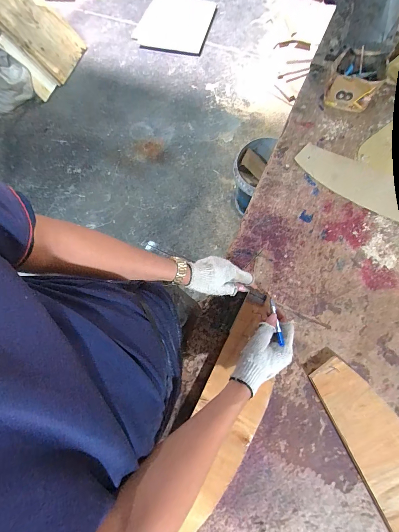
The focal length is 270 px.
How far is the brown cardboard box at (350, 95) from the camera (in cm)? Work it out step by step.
Edge pixels: (324, 104), (383, 82)
Physical size ≈ 15.9 cm
Size in pixels = √((383 - 324)² + (104 - 82)²) = 63 px
Distance = focal length × physical size / size in pixels = 270 × 15.9 / 63 = 68.1 cm
